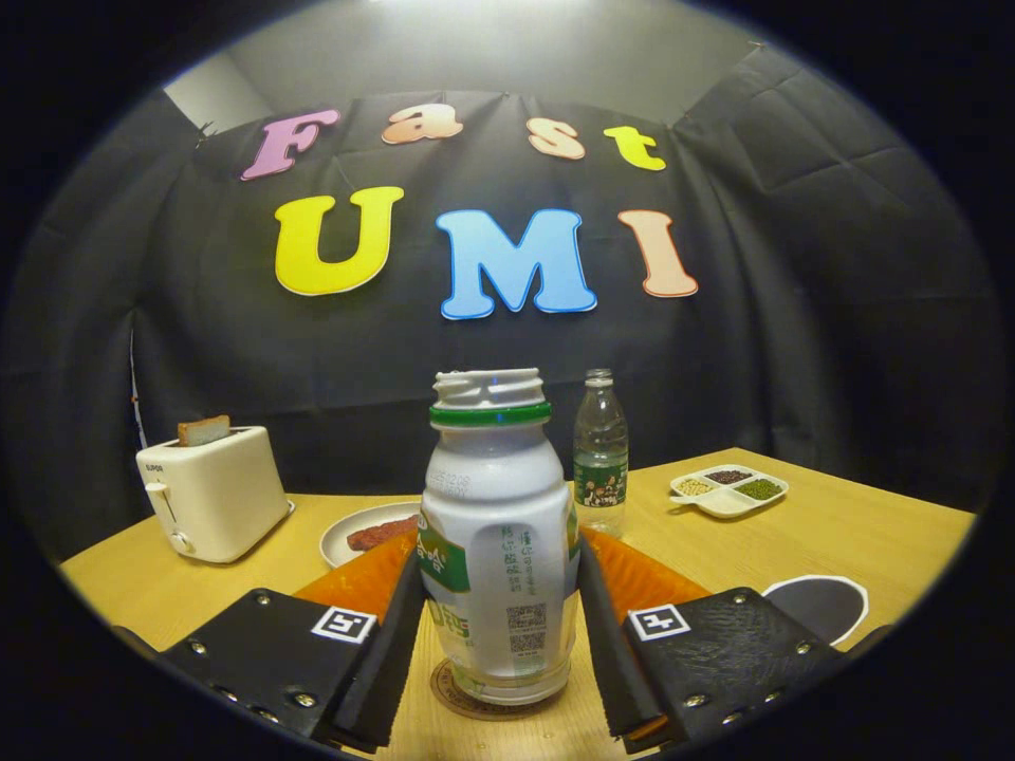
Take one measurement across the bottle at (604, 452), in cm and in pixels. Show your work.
Actual size ≈ 5.0 cm
Endpoints: (574, 452), (627, 452)
Size in the image = 627 - 574 = 53 px
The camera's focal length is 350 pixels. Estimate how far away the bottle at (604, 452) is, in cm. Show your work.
Depth = focal length · actual size / size in the image = 350 · 5.0 / 53 = 33.0 cm
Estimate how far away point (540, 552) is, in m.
0.092
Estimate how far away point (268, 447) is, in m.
0.397
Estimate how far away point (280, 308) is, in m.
0.586
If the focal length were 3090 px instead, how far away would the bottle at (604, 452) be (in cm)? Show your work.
Depth = focal length · actual size / size in the image = 3090 · 5.0 / 53 = 291.5 cm
